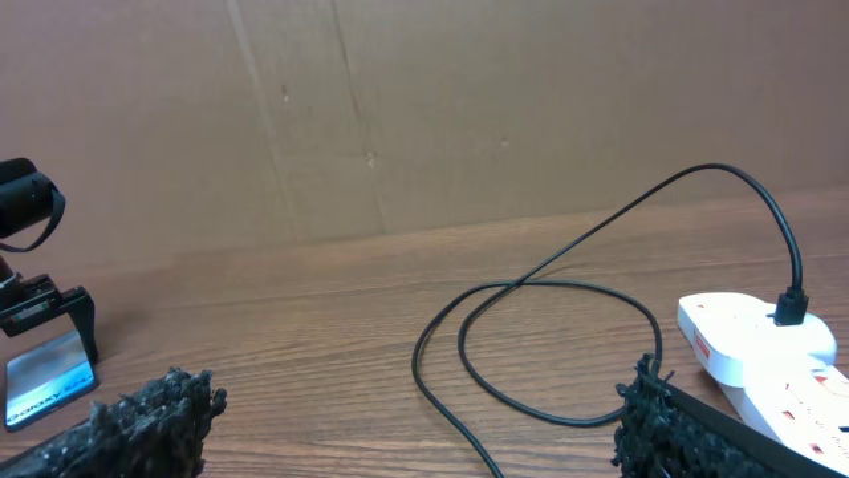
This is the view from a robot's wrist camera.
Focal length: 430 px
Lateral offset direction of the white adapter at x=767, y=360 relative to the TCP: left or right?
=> Right
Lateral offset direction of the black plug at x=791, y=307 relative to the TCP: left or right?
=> Right
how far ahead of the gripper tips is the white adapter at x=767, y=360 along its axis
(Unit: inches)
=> 5.3 in
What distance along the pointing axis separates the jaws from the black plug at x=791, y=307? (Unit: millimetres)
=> 151 mm
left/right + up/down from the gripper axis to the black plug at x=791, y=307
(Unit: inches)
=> Right: 8.9 in, down: 3.0 in
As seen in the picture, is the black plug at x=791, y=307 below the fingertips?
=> No
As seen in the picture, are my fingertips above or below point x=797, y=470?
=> Above
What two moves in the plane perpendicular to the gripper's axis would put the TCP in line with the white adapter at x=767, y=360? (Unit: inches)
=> Right: 8.3 in, down: 4.1 in
